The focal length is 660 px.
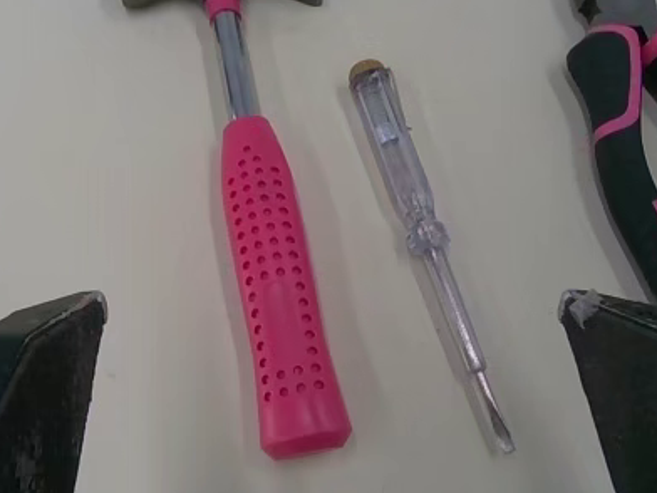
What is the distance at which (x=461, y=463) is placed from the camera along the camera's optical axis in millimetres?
183

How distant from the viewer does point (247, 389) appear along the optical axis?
0.187m

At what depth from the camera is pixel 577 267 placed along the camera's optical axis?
20.9 centimetres

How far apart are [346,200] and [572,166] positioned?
77mm

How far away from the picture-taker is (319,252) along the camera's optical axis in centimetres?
20.7

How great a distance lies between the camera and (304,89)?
23.4 cm

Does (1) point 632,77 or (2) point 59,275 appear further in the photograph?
(1) point 632,77

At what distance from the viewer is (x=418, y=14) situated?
253mm

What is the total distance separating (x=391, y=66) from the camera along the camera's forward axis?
24.1 centimetres

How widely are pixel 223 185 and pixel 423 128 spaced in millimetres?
72

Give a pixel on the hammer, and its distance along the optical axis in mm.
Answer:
[252, 230], 196 mm

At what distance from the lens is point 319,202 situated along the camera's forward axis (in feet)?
0.705

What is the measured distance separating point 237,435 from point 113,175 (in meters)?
0.095

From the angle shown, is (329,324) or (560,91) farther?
(560,91)

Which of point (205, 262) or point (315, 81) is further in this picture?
point (315, 81)

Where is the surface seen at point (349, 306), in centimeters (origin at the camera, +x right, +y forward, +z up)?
(0.6, 20.0, -1.8)

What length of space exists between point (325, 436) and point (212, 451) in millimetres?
33

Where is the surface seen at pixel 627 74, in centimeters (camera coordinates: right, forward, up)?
(10.0, 22.8, 5.8)
